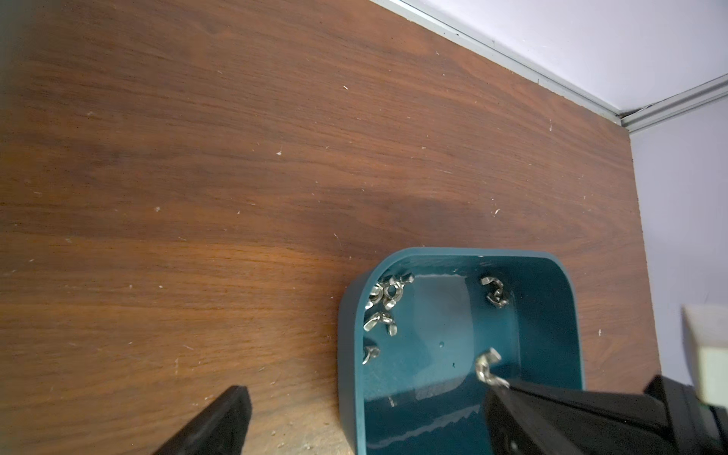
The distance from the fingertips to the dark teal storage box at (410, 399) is 164 millimeters.
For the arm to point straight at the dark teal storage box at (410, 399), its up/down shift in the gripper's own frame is 132 millimeters down.
